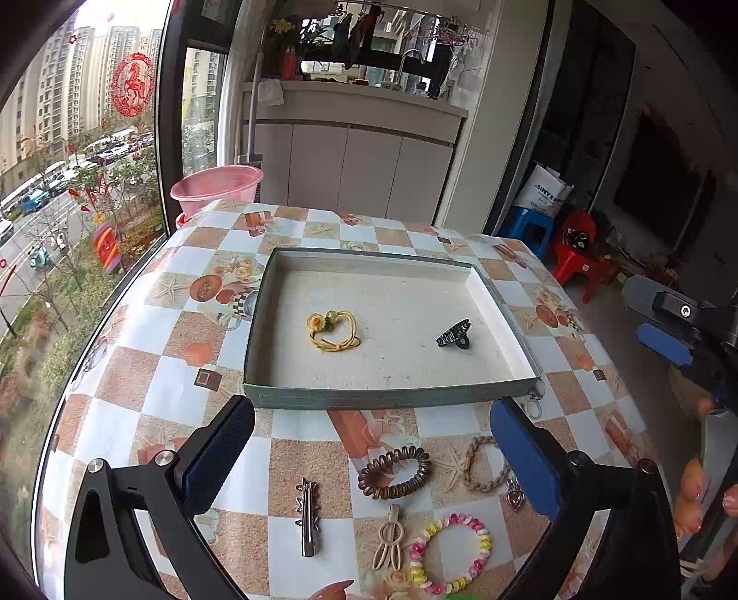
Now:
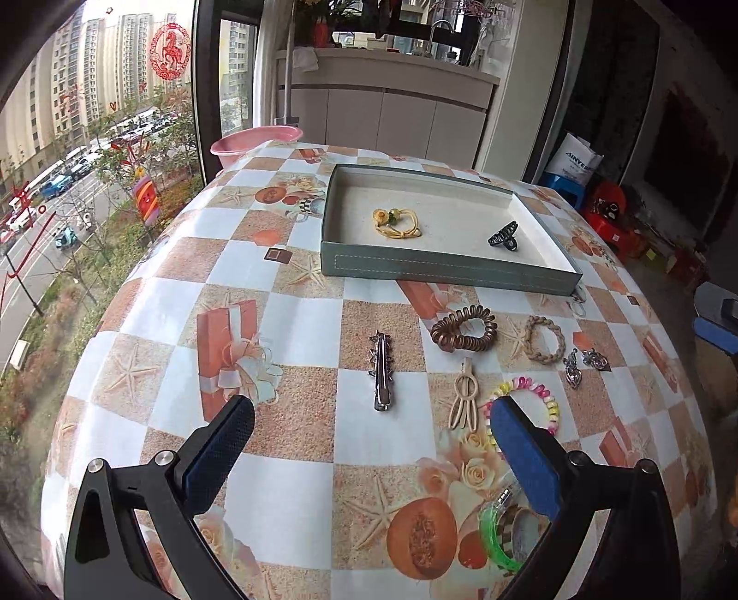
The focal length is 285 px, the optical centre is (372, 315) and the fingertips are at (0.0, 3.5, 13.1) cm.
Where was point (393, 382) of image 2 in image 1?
[320, 530]
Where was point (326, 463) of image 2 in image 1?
[264, 595]
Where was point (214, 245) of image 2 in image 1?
[147, 361]
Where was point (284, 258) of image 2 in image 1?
[214, 383]
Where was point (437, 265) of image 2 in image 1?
[370, 399]
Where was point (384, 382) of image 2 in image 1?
[309, 534]
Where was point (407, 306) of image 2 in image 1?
[337, 443]
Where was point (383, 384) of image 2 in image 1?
[308, 536]
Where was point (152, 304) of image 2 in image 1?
[97, 432]
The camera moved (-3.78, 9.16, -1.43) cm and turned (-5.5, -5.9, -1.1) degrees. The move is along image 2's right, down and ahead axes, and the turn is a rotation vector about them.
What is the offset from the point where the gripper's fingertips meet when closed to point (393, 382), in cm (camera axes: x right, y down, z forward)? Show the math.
Match in image 1: (320, 530)
Lens distortion: too large to triangulate
Depth ~ 19.3 cm
Right of the camera = (x - centre x) * depth / focal length = (393 - 372) * 19.3 / 285 = 1.4 cm
Down from the camera = (y - centre y) * depth / focal length = (382 - 315) * 19.3 / 285 = 4.5 cm
From the fingertips = (right, down, depth) - fingertips = (1.4, 4.5, 19.3) - (0.0, 3.5, 13.1) = (1.4, 1.0, 6.2) cm
Between the fingers? no
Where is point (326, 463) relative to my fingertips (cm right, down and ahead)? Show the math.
Match in image 1: (264, 595)
Lens distortion: too large to triangulate
Depth ~ 15.0 cm
Right of the camera ~ -2.7 cm
Down from the camera ~ 8.6 cm
From the fingertips = (right, down, depth) - fingertips = (-2.7, 8.6, 15.0) - (0.0, 3.5, 13.1) = (-2.7, 5.1, 1.9) cm
Between the fingers? no
